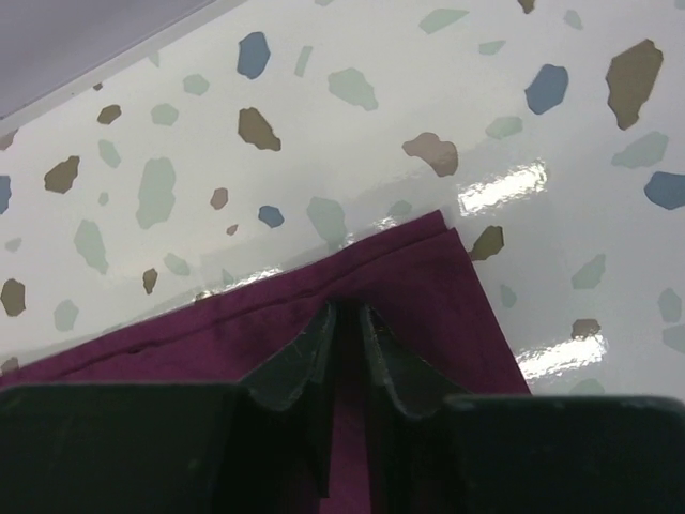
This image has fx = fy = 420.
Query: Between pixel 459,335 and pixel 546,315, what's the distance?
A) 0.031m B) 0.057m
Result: A) 0.031m
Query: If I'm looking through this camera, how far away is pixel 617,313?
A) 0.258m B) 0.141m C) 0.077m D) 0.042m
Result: B) 0.141m
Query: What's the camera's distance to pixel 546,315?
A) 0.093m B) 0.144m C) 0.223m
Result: B) 0.144m
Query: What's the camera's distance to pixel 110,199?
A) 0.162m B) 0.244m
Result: A) 0.162m
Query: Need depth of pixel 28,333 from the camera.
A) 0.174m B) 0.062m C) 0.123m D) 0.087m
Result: A) 0.174m
